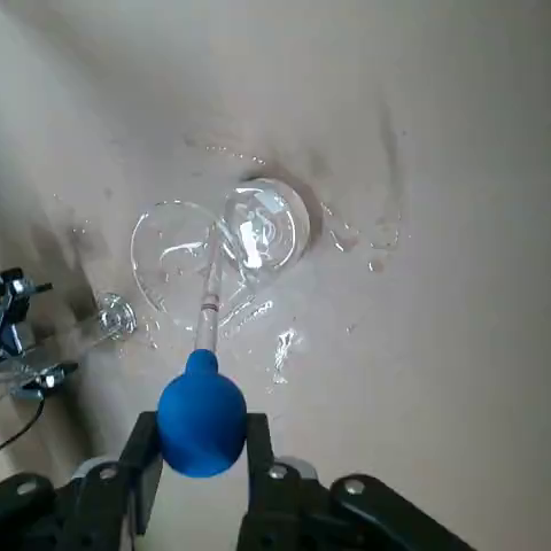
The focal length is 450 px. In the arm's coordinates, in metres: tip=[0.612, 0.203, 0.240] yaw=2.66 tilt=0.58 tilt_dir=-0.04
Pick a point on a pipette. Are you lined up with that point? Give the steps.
Pipette: pixel (200, 413)
Where the gripper would land: (205, 433)
Error right in the image: about 0.007 m
Error up in the image: about 0.019 m
Image right, in the arm's axes = (cos(yaw), sin(yaw)) = (cos(2.66), sin(2.66)) = (-0.886, 0.463)
Image up, in the arm's axes = (-sin(yaw), cos(yaw)) = (-0.463, -0.886)
Move = error right * image right + error up * image up = 0.007 * (-0.886, 0.463) + 0.019 * (-0.463, -0.886) = (-0.015, -0.014) m
New position = tip + move = (0.612, 0.203) + (-0.015, -0.014) = (0.597, 0.189) m
Distance to move = sqrt((-0.015)^2 + (-0.014)^2) = 0.021 m
Lined up (within 0.02 m)? 0.021 >= 0.02, so no
